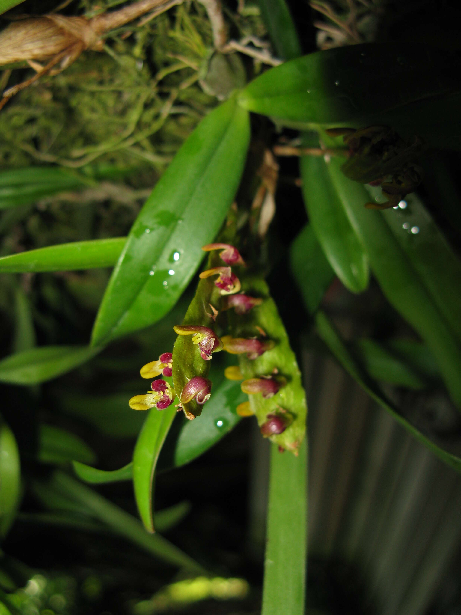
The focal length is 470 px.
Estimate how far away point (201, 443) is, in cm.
8.9
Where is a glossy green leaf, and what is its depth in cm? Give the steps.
Pixel: (177, 225)
Opposite edges: (99, 343), (241, 109)
Apparent span = √((241 - 99)² + (343 - 109)²) = 274 px
Real span ≈ 4.8 cm
Distance = focal length · real span / apparent span = 470 · 4.8 / 274 = 8.2 cm
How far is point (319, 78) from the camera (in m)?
0.07
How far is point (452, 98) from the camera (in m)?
0.07
